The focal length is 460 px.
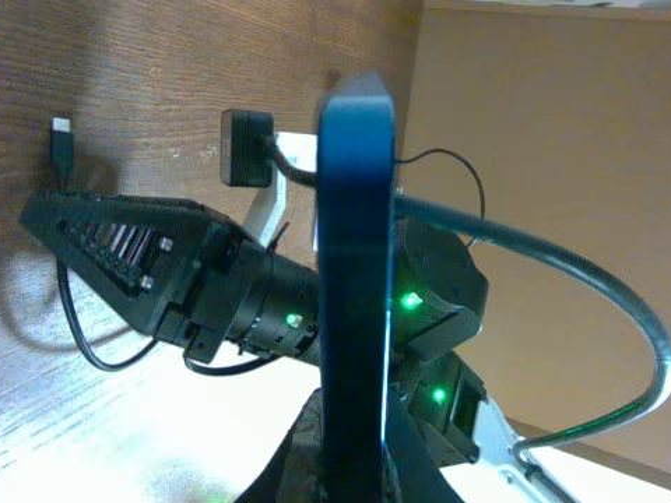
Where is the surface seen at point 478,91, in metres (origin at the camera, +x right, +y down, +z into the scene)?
(0.274, -0.305, 0.846)

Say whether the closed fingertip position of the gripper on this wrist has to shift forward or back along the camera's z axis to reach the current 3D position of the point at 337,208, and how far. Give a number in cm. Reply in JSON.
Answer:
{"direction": "back", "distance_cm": 3.9}

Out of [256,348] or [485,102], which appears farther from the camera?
[485,102]

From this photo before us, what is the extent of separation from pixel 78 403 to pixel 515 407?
0.89 m

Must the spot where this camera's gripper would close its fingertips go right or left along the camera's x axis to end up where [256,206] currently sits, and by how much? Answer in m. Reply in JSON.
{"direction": "left", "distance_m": 0.049}

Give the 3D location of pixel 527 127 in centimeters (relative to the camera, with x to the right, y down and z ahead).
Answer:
(35.7, -23.0, 81.8)

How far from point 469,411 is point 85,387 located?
0.25 meters

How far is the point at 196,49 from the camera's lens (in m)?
0.33

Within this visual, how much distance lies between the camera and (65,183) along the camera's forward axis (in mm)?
256

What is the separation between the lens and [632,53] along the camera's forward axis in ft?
2.38

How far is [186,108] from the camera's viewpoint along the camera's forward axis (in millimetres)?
334

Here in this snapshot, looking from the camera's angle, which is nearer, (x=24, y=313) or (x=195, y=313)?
(x=195, y=313)

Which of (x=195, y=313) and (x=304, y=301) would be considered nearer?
(x=195, y=313)

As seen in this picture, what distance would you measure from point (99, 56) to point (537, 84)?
0.76 metres

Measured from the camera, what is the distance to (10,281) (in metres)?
0.24

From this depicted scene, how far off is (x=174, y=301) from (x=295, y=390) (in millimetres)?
466

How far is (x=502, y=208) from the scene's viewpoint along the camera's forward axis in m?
0.87

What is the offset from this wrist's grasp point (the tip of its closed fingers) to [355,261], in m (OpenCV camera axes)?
(-0.003, -0.033, -0.037)

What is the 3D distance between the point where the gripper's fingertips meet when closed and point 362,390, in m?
0.04

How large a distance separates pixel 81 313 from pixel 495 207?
76.1 centimetres

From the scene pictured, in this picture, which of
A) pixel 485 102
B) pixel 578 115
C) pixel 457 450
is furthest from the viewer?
pixel 485 102

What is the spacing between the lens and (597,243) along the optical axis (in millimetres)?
807

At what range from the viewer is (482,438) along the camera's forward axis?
29.3 centimetres

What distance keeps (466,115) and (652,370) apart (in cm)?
60.4

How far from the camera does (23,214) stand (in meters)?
0.22

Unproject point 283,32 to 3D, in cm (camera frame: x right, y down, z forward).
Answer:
(-4.8, -20.5, 42.9)

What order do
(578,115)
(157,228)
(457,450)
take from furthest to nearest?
(578,115) > (457,450) > (157,228)
